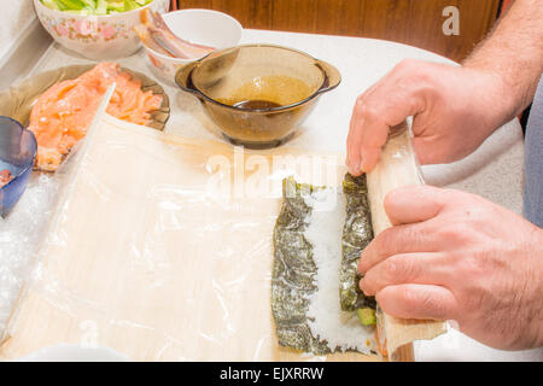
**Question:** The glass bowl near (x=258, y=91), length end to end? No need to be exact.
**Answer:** 17 cm.

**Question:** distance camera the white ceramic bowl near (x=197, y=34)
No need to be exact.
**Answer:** 93 cm.

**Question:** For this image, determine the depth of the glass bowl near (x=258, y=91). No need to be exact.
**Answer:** 83 cm.

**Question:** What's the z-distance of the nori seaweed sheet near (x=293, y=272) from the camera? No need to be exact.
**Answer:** 70 cm.

